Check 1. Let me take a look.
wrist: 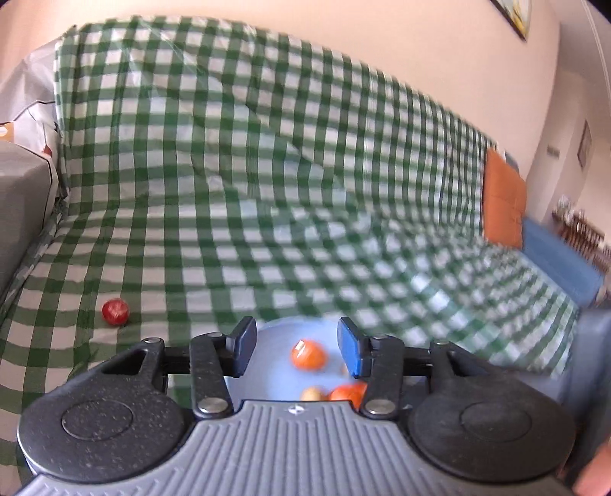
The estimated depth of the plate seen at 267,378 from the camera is 0.286 meters.
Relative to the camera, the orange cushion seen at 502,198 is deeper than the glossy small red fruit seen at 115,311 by 0.744 meters.
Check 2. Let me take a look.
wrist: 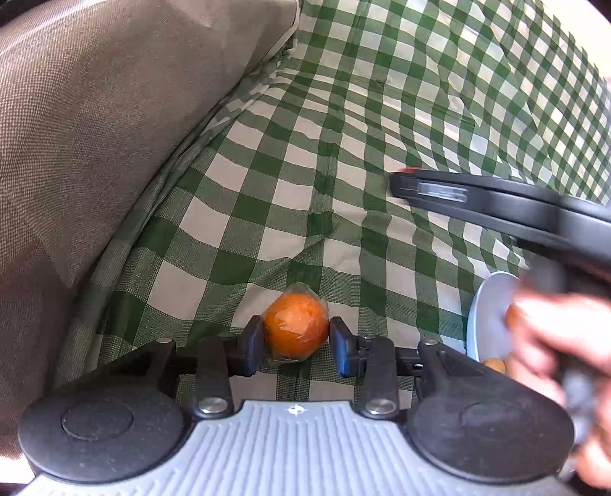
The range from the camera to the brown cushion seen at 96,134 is 0.106 meters.
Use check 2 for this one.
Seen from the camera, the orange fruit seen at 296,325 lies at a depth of 0.138 meters.
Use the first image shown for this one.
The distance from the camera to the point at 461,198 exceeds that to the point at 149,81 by 0.492 meters.
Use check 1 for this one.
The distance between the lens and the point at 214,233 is 0.510 meters.
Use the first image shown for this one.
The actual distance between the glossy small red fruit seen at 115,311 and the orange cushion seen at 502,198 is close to 1.382 meters.
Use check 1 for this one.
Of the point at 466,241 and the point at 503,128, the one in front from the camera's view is the point at 466,241.
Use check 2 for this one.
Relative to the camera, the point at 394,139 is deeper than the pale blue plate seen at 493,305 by 0.113 meters.
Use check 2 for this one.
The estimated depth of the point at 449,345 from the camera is 0.221 meters.
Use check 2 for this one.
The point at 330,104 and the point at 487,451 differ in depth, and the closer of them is the point at 487,451.
